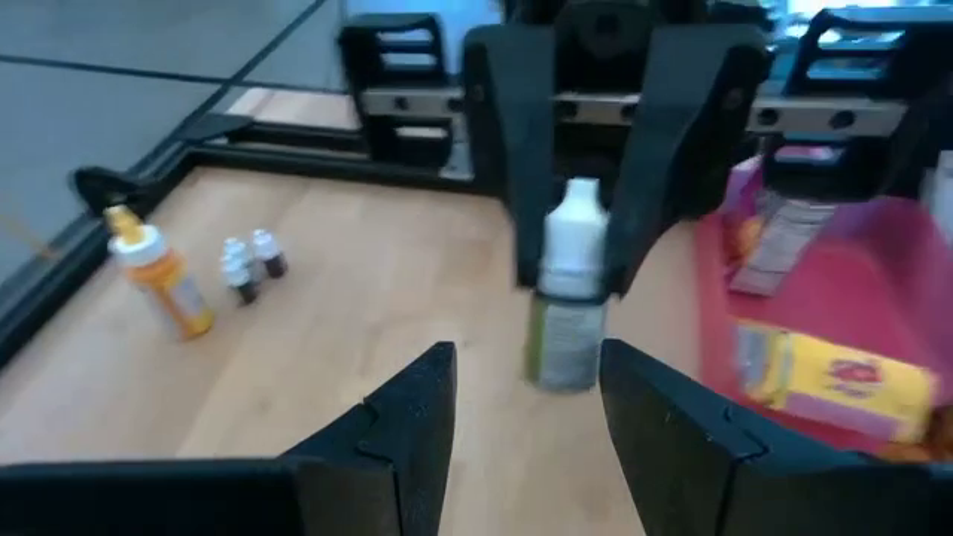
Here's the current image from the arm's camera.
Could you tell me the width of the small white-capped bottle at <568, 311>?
approx. 1.4 cm
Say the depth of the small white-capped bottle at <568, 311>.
approx. 10.6 cm
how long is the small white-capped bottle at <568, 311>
approx. 5.0 cm
